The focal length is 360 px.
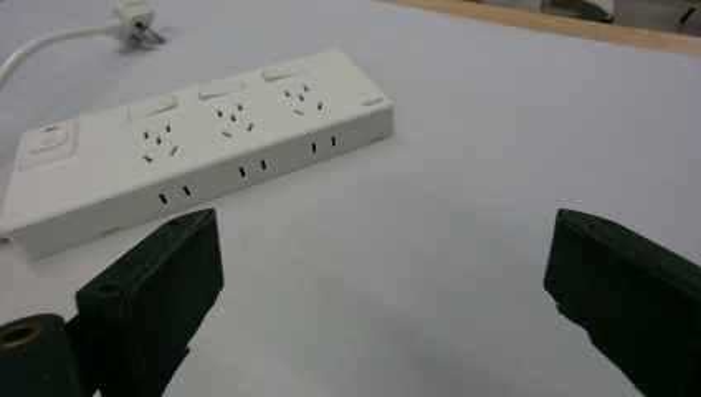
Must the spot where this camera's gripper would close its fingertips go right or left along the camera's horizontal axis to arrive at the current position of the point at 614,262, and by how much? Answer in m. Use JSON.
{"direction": "right", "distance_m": 0.044}

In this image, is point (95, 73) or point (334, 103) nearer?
point (334, 103)

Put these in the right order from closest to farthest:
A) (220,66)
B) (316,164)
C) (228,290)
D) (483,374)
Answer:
(483,374) → (228,290) → (316,164) → (220,66)

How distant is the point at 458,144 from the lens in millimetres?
227

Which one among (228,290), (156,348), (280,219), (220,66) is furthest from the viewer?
(220,66)

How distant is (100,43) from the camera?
1.167 ft

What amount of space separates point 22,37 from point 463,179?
47.0 cm

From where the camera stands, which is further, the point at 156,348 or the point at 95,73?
the point at 95,73

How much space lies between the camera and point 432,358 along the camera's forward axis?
14.2cm

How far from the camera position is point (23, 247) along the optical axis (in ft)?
0.57

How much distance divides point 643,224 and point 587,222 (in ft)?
0.45

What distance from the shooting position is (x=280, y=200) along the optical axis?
202 mm

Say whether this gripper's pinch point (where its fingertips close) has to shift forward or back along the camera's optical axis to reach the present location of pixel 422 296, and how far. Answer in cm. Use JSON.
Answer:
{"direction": "forward", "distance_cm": 4.7}

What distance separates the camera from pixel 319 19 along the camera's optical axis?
0.37 m

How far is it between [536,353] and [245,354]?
0.382ft

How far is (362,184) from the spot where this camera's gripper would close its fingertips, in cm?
9.6

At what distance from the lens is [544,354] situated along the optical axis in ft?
0.46

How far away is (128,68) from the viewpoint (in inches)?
12.48

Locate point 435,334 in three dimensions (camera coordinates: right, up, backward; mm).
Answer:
(35, -56, -148)

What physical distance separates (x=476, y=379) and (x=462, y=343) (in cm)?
1.4

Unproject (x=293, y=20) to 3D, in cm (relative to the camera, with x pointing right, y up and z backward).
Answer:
(-5.8, 18.3, -36.8)

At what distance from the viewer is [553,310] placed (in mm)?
152

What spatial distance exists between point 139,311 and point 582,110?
280mm

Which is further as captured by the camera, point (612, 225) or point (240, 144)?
point (240, 144)

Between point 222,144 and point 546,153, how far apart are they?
192 mm

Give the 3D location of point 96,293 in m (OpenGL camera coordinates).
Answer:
(-0.042, -0.016, -0.059)

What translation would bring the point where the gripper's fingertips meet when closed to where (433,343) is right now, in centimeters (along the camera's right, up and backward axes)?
(2.5, -5.2, -3.3)
